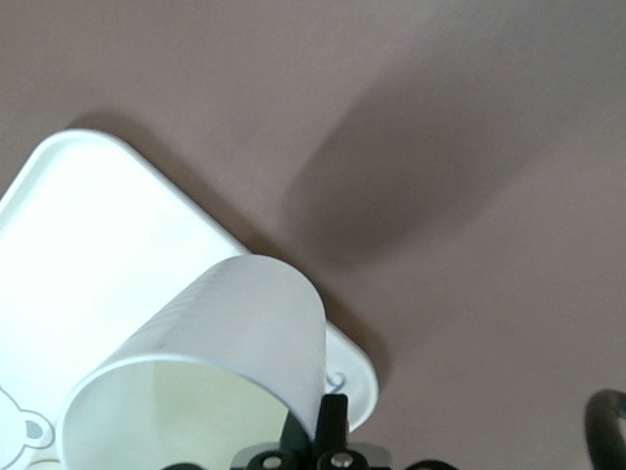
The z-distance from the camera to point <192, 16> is 231 millimeters.
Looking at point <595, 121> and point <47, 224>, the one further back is point <47, 224>.
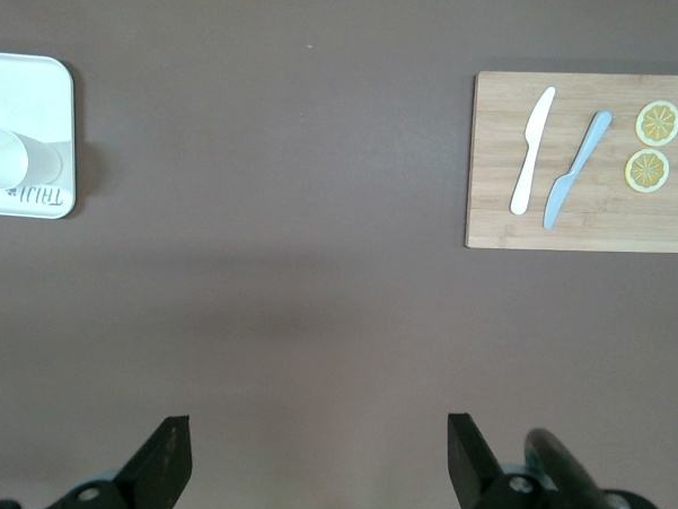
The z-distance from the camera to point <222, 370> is 666 millimeters.
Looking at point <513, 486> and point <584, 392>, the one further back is point <584, 392>.
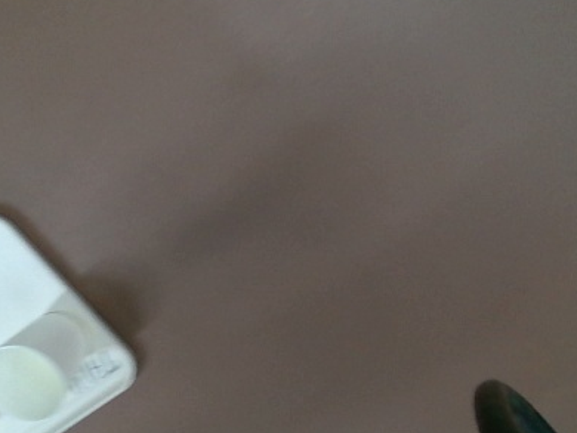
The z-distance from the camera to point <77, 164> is 492 millimeters.
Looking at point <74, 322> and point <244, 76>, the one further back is point <74, 322>.
